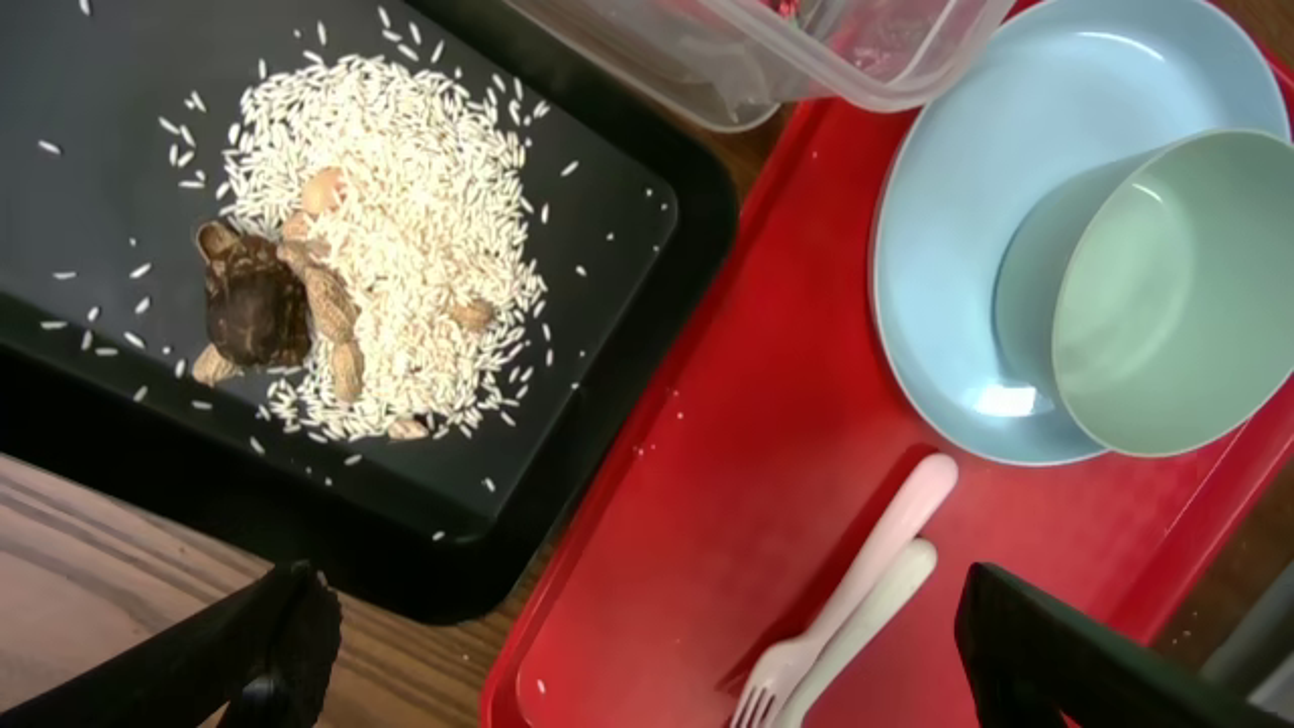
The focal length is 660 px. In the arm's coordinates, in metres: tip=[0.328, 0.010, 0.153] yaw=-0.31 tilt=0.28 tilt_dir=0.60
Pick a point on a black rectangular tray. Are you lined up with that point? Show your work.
Black rectangular tray: at (605, 304)
Spot straight below the gripper: (571, 356)
Gap right in the picture ≈ 0.013 m
Gap up in the picture ≈ 0.020 m
Picture right, in the arm's axes = (cos(yaw), sin(yaw)) = (cos(-0.31), sin(-0.31)) = (0.952, -0.305)
Picture up, in the arm's axes = (-sin(yaw), cos(yaw)) = (0.305, 0.952)
Move = gap right * picture right + gap up * picture up = 0.013 * (0.952, -0.305) + 0.020 * (0.305, 0.952) = (0.018, 0.015) m
Goal = tip + move = (0.328, 0.010) + (0.018, 0.015) = (0.346, 0.025) m
Length of the move = sqrt(0.018^2 + 0.015^2) = 0.023 m
Lined up (within 0.02 m)? 0.023 >= 0.02, so no
